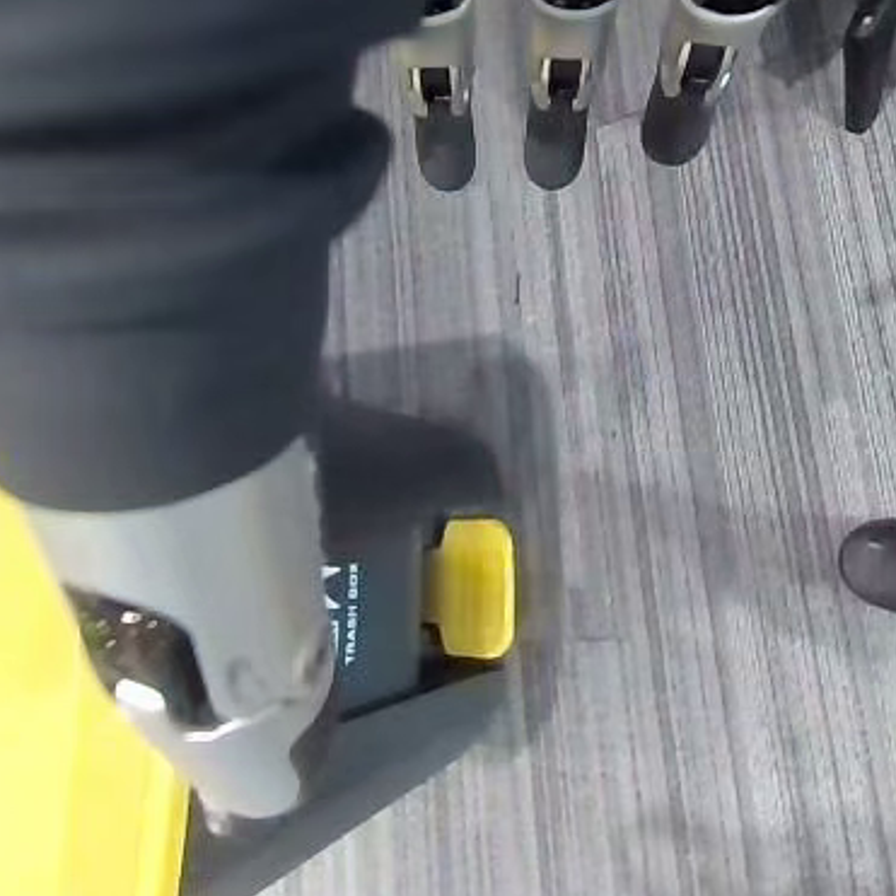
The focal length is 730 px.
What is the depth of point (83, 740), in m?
0.33
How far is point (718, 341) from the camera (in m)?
0.63
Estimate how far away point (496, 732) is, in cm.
66.3
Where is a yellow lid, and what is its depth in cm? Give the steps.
Position in the image: (469, 590)
Endpoints: (469, 520), (469, 658)
Size in pixels = 658 - 520 = 138 px
Actual size ≈ 11.7 cm
Depth = focal length × actual size / size in pixels = 730 × 11.7 / 138 = 61.9 cm
